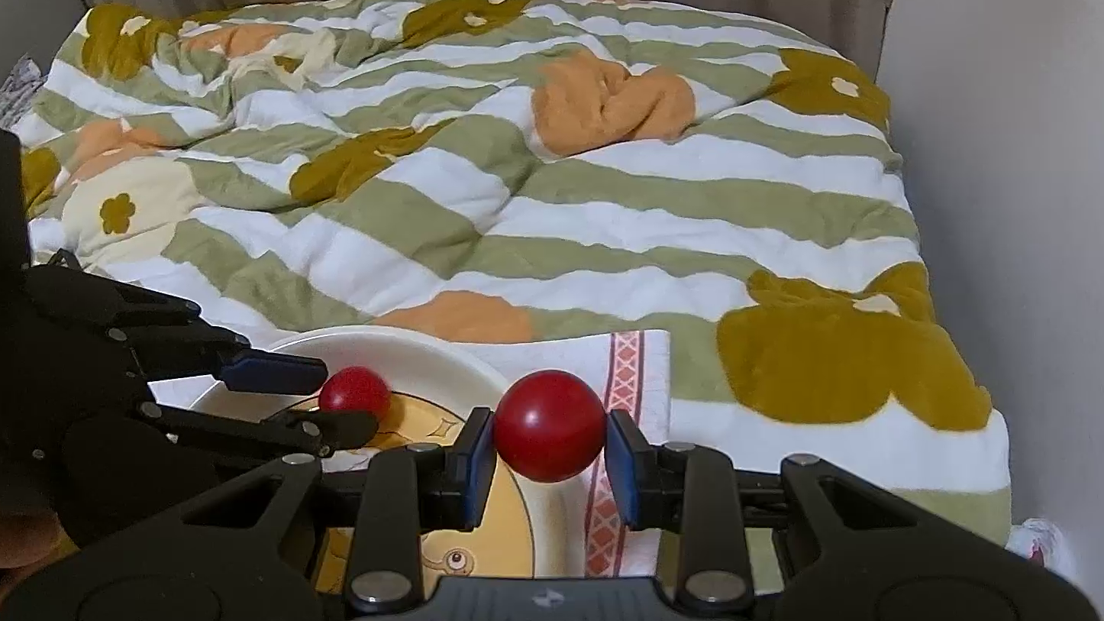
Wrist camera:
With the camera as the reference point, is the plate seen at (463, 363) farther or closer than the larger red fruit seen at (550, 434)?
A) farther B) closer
A) farther
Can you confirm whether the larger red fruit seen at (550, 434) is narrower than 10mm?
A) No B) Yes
A) No
